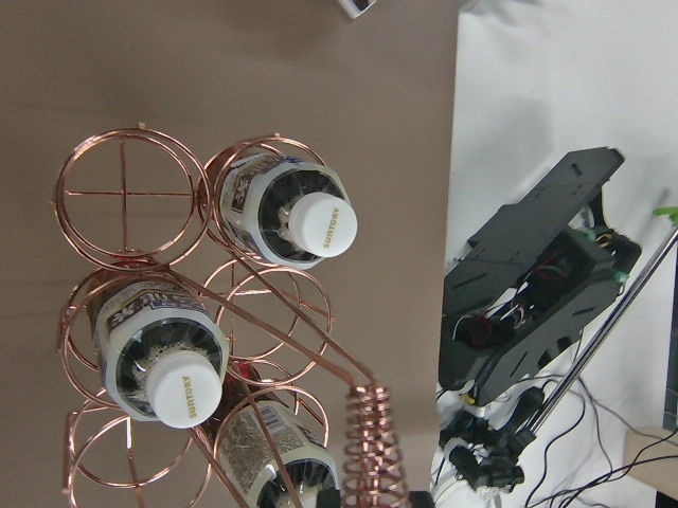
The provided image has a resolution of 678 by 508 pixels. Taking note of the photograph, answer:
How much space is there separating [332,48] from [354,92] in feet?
0.190

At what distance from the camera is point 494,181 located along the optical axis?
86.2 centimetres

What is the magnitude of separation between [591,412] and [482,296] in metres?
0.532

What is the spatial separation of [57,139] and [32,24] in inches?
4.13

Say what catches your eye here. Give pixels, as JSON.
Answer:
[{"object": "copper wire basket", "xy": [366, 449]}]

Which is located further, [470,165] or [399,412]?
[470,165]

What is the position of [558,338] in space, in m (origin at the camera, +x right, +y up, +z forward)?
(0.305, -0.113, 0.686)

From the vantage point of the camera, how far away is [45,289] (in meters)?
0.457

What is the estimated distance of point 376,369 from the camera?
0.632 m

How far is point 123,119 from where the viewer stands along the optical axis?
487mm

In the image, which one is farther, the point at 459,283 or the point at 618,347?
the point at 618,347

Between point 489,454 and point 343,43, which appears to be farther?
point 489,454

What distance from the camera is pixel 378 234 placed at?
631 millimetres

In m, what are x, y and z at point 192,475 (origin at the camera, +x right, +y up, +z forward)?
(-0.156, -0.233, 0.523)

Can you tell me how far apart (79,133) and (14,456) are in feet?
1.000

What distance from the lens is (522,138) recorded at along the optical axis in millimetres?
896

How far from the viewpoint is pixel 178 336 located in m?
0.266

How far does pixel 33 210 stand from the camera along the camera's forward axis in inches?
17.76
